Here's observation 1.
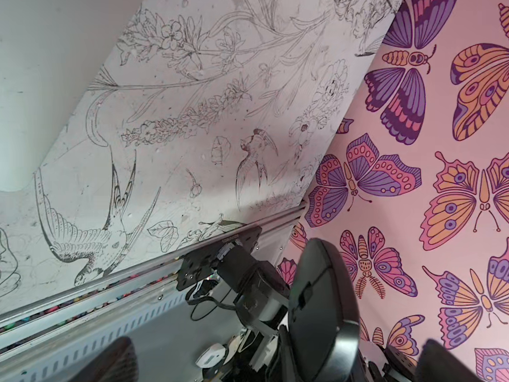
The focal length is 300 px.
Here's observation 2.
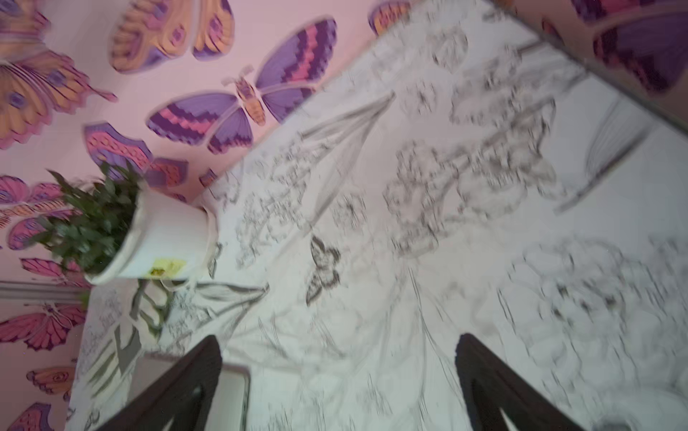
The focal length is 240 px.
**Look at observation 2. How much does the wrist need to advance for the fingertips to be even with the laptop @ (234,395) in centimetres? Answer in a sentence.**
Ignoring sideways offset, the laptop @ (234,395) is ahead of the fingertips along the tool axis by 13.6 cm.

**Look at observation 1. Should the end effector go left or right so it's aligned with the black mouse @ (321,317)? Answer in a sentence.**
Relative to the gripper, the black mouse @ (321,317) is on the right.

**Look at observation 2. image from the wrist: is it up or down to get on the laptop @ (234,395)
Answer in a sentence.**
To aim directly at the laptop @ (234,395), the end effector must shift, in its own camera frame, down.

